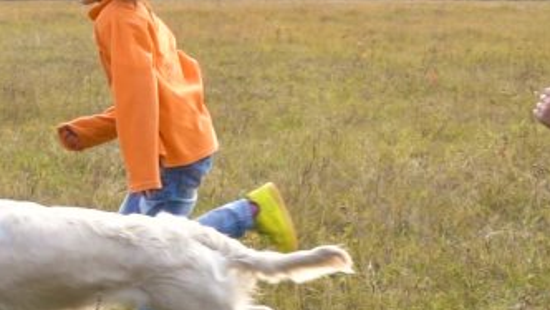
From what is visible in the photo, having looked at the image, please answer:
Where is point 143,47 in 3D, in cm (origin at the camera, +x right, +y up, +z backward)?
(-55, 45, -517)

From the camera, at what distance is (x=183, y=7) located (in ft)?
87.7

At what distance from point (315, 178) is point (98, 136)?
3220mm

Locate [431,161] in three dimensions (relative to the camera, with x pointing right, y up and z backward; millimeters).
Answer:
(1200, -51, -9364)

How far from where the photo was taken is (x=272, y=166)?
354 inches

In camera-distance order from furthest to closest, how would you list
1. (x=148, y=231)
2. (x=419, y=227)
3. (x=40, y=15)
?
(x=40, y=15), (x=419, y=227), (x=148, y=231)

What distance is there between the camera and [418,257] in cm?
669

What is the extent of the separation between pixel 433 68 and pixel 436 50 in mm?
2148

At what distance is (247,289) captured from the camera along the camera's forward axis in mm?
4696

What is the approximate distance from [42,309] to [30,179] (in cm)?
395

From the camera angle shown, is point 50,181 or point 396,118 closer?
point 50,181

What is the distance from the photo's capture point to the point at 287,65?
611 inches

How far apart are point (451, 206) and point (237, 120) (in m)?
3.66

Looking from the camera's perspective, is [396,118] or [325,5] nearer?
[396,118]

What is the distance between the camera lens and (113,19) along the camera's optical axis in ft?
16.9

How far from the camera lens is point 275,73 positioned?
1467 centimetres

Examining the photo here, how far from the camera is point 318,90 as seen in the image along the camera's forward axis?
13.2 meters

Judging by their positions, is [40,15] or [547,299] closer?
[547,299]

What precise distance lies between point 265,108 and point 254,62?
13.7 feet

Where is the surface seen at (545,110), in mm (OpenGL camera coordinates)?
(879, 145, -3954)

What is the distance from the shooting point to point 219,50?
56.9 feet

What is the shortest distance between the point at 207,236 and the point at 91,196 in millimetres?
3567

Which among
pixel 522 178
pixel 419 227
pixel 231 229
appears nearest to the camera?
pixel 231 229
